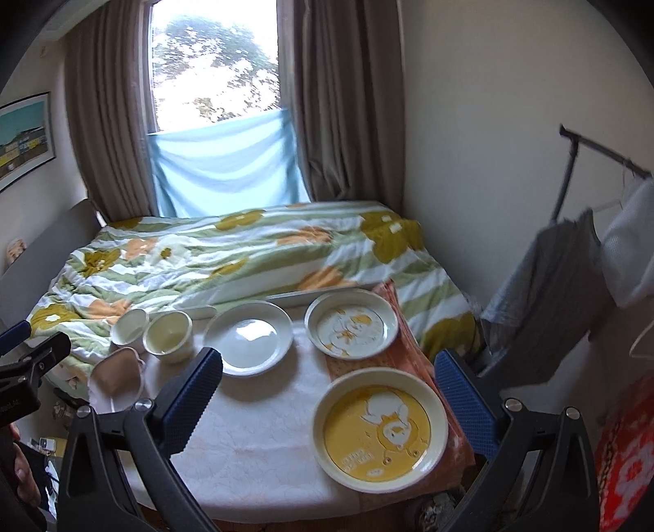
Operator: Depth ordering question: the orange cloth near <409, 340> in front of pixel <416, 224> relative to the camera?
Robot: yes
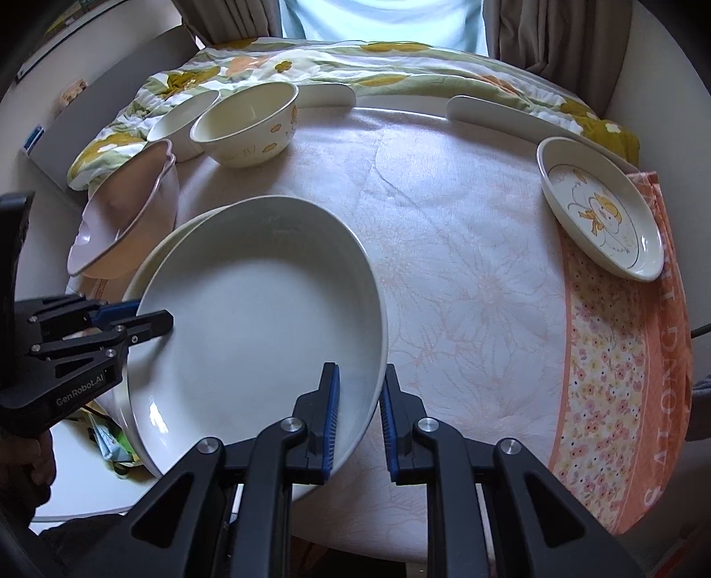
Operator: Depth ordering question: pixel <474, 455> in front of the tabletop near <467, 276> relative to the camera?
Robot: yes
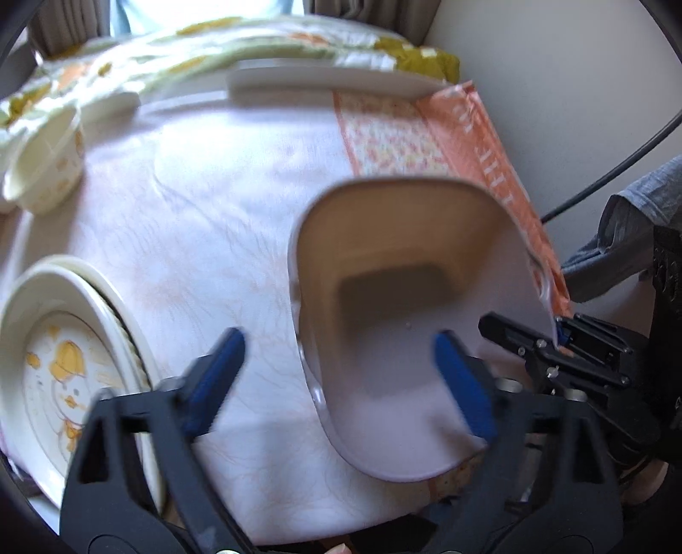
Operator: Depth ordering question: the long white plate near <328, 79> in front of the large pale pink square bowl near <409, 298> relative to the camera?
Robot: no
